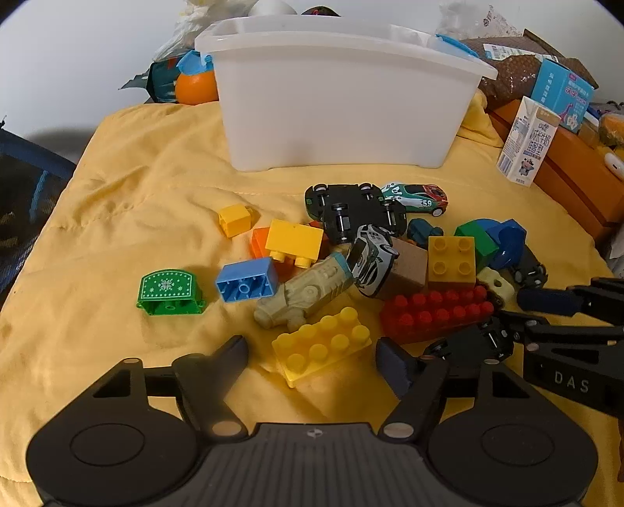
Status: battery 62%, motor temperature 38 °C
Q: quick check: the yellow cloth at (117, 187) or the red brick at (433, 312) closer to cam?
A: the red brick
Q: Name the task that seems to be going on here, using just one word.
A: Tidying
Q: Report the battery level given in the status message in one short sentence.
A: The battery level is 62%.
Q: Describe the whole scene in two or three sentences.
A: A black two-fingered gripper reaches over a yellow cloth scattered with colourful toy bricks and small toy cars. A whitish plastic bin stands behind the toys, with assorted boxes and packages at the back. Part of another black device is visible at the right edge.
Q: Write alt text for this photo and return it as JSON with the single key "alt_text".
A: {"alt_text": "Black gripper above toy bricks and toy cars on a yellow cloth, with a translucent white bin behind them"}
